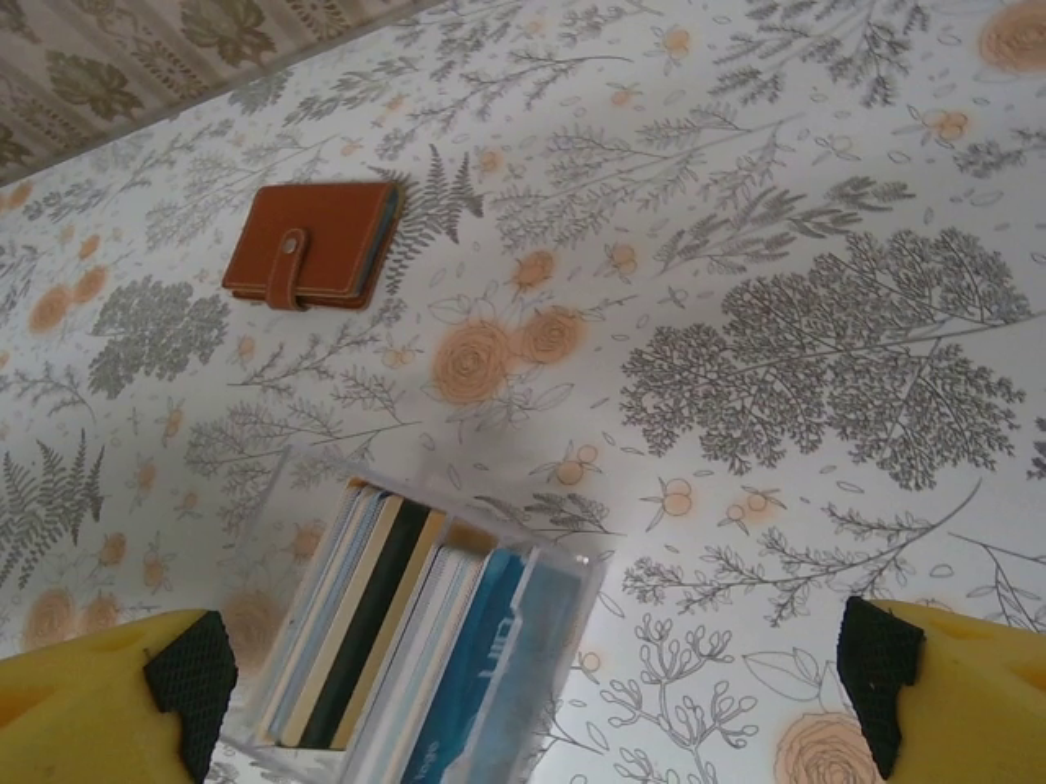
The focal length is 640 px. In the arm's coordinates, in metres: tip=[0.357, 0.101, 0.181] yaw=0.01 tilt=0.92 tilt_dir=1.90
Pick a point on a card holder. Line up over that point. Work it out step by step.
Card holder: at (314, 244)
Going straight down, the gripper lands at: (701, 655)
Error right in the picture ≈ -0.186 m
Error up in the picture ≈ 0.219 m
Picture right, in the arm's axes = (cos(yaw), sin(yaw)) = (cos(0.01), sin(0.01)) = (1.000, 0.010)
Picture up, in the arm's axes = (-sin(yaw), cos(yaw)) = (-0.010, 1.000)
Move = error right * picture right + error up * picture up = -0.186 * (1.000, 0.010) + 0.219 * (-0.010, 1.000) = (-0.188, 0.217) m
New position = tip + move = (0.357, 0.101) + (-0.188, 0.217) = (0.169, 0.318) m
Length of the move = sqrt((-0.188)^2 + 0.217^2) = 0.287 m
Already lined up (within 0.02 m)? 0.287 >= 0.02, so no
